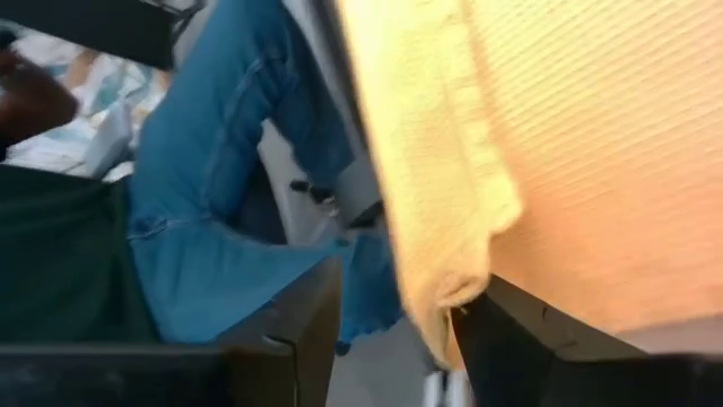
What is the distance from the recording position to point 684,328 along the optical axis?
10.9 centimetres

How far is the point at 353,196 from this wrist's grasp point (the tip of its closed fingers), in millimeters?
82

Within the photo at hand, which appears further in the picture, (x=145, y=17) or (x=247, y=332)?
(x=145, y=17)

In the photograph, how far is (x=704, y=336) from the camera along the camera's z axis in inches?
4.19

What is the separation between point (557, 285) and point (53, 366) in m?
0.138

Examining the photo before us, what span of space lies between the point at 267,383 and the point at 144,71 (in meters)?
2.317

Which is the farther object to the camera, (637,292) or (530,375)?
(637,292)

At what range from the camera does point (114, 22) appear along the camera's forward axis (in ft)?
6.007

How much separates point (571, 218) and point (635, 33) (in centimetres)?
6.2

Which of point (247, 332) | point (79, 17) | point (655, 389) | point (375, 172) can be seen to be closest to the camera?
point (655, 389)

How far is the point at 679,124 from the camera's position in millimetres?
109

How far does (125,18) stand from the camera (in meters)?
1.877

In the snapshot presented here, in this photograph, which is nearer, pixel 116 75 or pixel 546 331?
pixel 546 331

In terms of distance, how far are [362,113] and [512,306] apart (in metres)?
0.137

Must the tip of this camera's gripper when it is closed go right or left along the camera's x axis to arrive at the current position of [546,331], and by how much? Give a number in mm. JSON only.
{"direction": "right", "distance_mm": 21}

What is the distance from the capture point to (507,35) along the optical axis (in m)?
0.139

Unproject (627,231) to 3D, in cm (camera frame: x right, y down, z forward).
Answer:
(8.5, 0.8, 11.8)

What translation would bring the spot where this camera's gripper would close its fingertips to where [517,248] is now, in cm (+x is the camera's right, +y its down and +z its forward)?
(4.8, -0.2, 2.9)

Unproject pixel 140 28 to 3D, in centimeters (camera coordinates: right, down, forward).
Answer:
(-118.8, -94.1, 193.1)

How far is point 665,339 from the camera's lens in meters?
0.112

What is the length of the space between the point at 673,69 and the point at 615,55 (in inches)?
0.66

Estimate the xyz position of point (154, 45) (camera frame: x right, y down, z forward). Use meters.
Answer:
(-1.139, -0.868, 1.973)

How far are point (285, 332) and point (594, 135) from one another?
11.9 cm

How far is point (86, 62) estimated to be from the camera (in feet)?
5.665

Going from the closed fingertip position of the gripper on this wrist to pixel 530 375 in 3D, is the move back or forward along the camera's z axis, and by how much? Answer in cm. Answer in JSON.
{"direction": "back", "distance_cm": 4.5}

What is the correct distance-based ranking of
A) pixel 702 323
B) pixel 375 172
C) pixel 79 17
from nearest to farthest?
1. pixel 702 323
2. pixel 375 172
3. pixel 79 17

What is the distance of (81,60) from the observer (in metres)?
1.715
